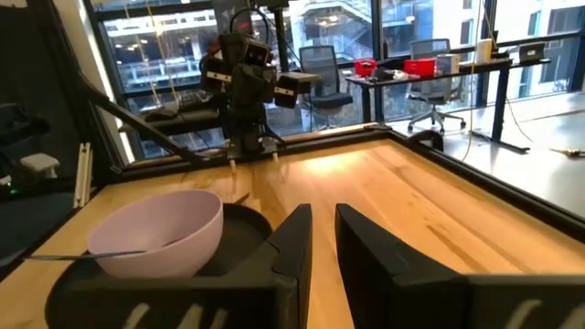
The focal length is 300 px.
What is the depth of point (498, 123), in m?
3.148
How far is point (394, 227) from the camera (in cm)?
41.7
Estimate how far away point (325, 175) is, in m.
0.615
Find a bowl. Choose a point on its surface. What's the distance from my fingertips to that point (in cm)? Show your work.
Where the fingertips would meet: at (326, 215), depth ≈ 10.9 cm
Bowl: at (169, 225), depth ≈ 40.6 cm
Forward = object depth - fingertip depth = 40.6 - 10.9 = 29.7 cm
Right of the fingertips ≈ -18.8 cm
Down from the fingertips ≈ 6.5 cm
Distance = √(forward² + right² + down²) = √(29.7² + (-18.8)² + 6.5²) = 35.7 cm
